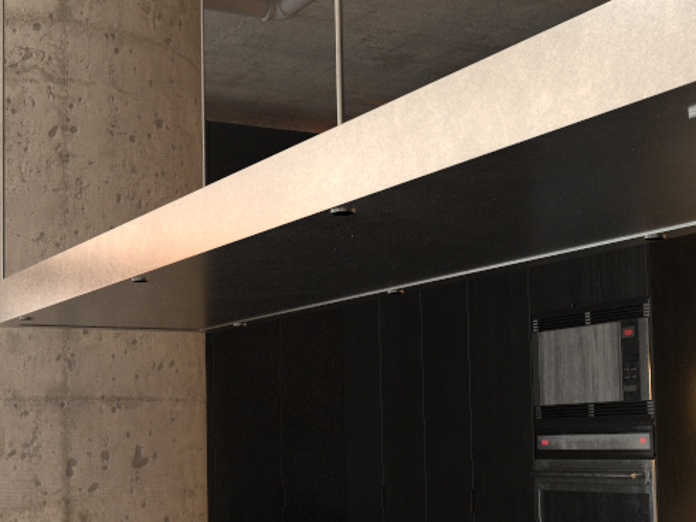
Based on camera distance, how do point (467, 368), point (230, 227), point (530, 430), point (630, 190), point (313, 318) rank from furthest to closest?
point (313, 318) > point (467, 368) > point (530, 430) > point (230, 227) > point (630, 190)

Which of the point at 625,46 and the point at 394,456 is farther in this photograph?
the point at 394,456

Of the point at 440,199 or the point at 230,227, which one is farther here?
the point at 230,227

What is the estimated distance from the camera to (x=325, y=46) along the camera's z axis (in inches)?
220

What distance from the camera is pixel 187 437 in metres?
3.36

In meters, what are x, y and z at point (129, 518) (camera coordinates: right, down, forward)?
(-0.55, 0.65, 3.12)

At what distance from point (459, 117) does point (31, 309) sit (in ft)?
4.76

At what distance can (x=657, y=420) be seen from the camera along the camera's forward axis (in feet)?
14.8

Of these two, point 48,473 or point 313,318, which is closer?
point 48,473

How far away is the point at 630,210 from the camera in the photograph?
1.52m

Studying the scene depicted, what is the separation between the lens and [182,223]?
182 centimetres

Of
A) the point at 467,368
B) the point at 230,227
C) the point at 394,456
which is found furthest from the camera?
the point at 394,456

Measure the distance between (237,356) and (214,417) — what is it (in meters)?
0.32

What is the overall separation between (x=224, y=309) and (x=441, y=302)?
324 cm

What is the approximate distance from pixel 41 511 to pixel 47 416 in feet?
0.76

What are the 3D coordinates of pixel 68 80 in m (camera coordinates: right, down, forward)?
(-0.70, -0.45, 3.19)

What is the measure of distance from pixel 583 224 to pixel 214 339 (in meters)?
4.58

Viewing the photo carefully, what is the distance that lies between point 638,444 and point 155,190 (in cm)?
217

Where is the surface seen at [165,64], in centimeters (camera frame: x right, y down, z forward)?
(-49, -53, 341)

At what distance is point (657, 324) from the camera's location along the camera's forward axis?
458cm

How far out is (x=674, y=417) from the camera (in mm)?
4561

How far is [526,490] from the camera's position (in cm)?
509

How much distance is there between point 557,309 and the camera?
5.00m
